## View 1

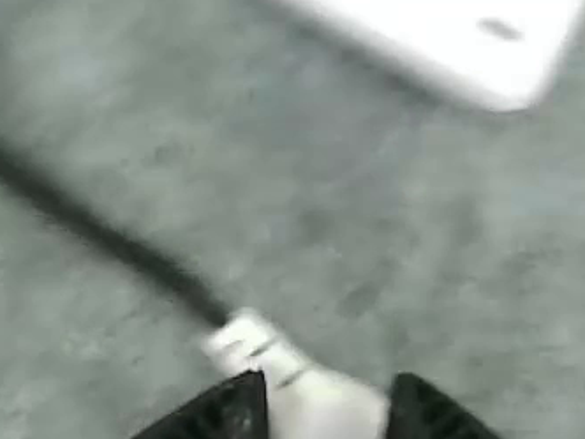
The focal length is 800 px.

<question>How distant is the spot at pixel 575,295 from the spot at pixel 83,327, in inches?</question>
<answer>3.7</answer>
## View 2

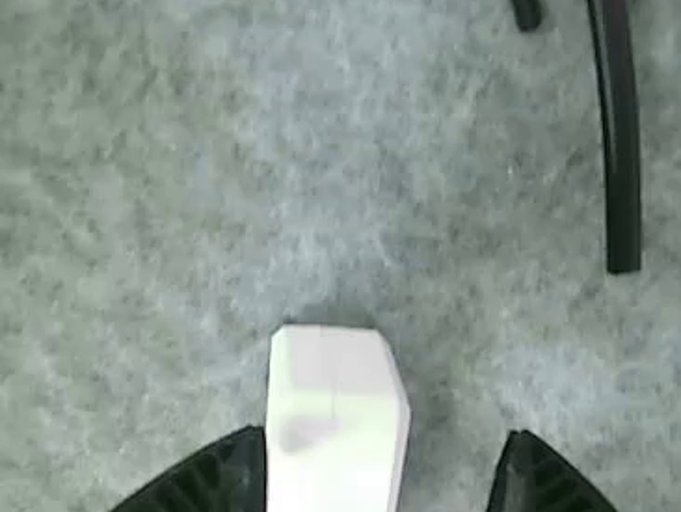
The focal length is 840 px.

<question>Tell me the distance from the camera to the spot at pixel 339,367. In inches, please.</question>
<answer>5.0</answer>
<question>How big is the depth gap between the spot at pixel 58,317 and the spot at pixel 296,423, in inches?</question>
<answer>1.3</answer>
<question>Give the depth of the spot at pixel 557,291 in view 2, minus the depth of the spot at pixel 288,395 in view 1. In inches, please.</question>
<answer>1.0</answer>
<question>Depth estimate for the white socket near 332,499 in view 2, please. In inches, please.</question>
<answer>4.8</answer>
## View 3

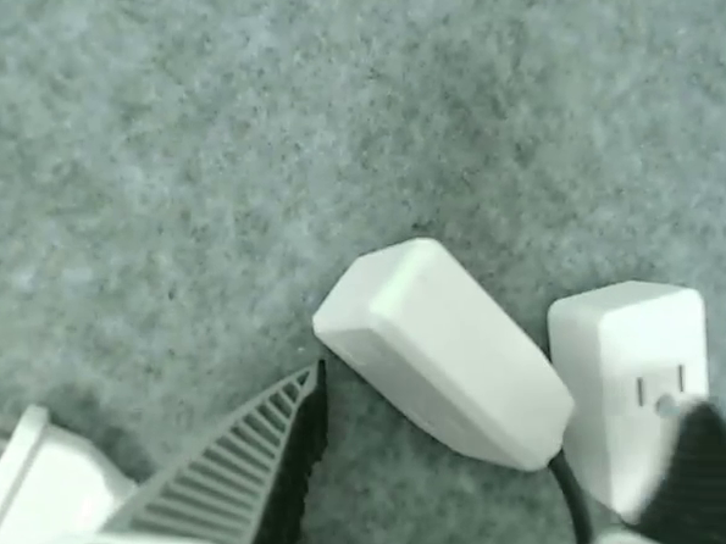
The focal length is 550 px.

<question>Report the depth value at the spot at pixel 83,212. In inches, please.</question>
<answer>4.7</answer>
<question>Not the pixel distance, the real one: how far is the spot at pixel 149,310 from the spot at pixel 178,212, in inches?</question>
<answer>0.9</answer>
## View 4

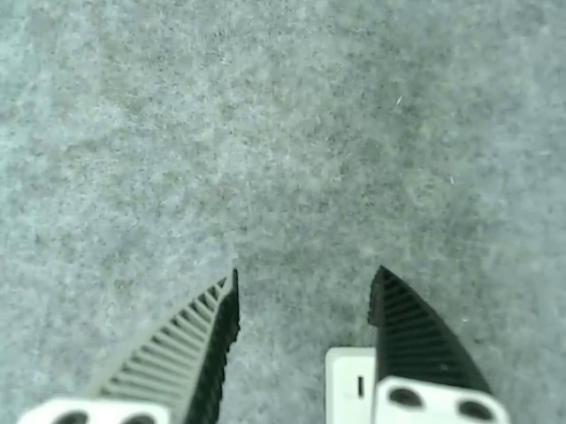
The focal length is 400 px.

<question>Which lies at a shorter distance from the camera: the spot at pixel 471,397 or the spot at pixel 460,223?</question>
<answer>spot at pixel 471,397</answer>
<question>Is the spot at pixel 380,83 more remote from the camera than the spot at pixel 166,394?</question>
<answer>Yep.</answer>
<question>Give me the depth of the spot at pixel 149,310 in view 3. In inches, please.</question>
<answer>4.9</answer>
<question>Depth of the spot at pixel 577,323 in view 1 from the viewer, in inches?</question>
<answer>6.3</answer>
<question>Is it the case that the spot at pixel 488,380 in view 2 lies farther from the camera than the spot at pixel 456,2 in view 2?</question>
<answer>Yep.</answer>
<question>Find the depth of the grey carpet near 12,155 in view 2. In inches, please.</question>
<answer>5.5</answer>
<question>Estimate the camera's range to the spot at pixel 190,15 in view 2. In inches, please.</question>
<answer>5.3</answer>
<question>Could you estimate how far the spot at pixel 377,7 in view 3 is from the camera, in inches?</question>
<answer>5.1</answer>
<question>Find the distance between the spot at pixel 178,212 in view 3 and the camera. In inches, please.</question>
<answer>4.9</answer>
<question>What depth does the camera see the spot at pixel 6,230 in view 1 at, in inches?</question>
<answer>4.7</answer>
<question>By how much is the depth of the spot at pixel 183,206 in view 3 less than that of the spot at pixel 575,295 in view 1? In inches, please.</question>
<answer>1.3</answer>
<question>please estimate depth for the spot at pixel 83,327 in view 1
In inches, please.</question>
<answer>5.1</answer>
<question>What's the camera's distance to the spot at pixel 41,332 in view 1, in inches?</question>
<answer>5.0</answer>
